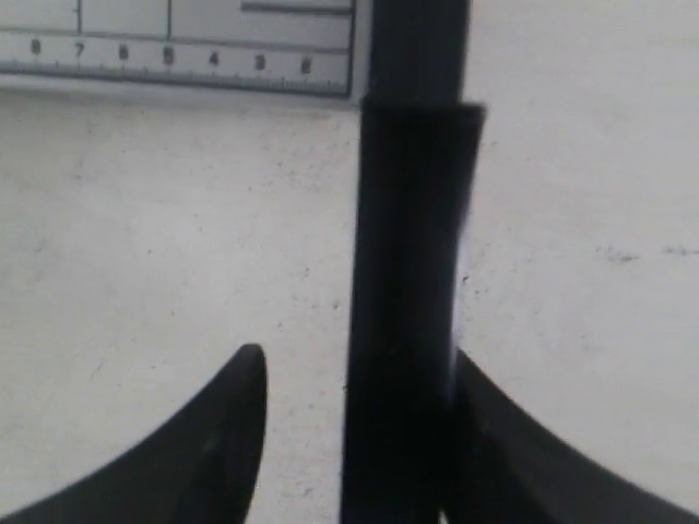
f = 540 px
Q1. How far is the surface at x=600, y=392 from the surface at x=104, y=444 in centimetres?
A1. 15.7 cm

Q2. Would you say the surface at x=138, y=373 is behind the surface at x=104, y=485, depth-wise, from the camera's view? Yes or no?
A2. yes

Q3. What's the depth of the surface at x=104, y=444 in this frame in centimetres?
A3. 17.9 cm

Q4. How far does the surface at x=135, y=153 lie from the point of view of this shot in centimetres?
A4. 16.2 cm

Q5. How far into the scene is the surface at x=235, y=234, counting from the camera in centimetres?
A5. 16.3 cm

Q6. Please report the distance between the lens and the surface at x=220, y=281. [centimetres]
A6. 16.6 cm

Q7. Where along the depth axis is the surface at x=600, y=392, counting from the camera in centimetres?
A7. 16.0 cm

